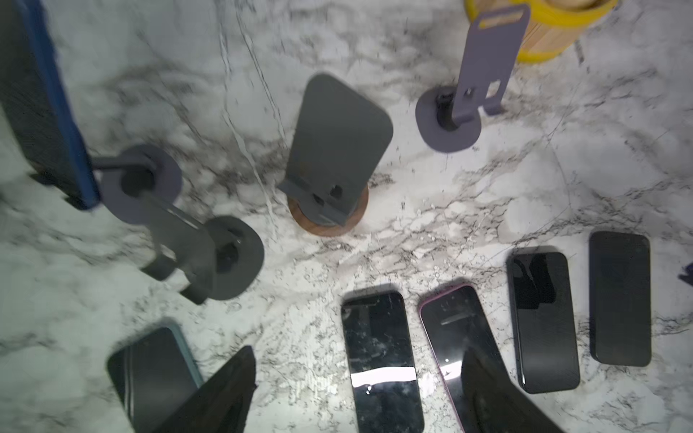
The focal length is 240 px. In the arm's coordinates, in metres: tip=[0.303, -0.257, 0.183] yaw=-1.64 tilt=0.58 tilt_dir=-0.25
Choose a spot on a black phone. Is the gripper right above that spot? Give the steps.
Black phone: pixel (375, 326)
Spot straight below the gripper: (336, 285)
Gap right in the picture ≈ 0.042 m
Gap up in the picture ≈ -0.040 m
Picture right, in the arm's axes = (cos(yaw), sin(yaw)) = (cos(-1.64), sin(-1.64)) = (-0.069, -0.998)
Picture up, in the arm's axes = (-sin(yaw), cos(yaw)) = (0.998, -0.069)
Move = gap right * picture right + gap up * picture up = 0.042 * (-0.069, -0.998) + (-0.040) * (0.998, -0.069) = (-0.043, -0.039) m
Goal = tip + move = (0.303, -0.257) + (-0.043, -0.039) = (0.260, -0.296) m
Distance to move = sqrt((-0.043)^2 + (-0.039)^2) = 0.058 m
Lined up (within 0.02 m)? 0.058 >= 0.02, so no
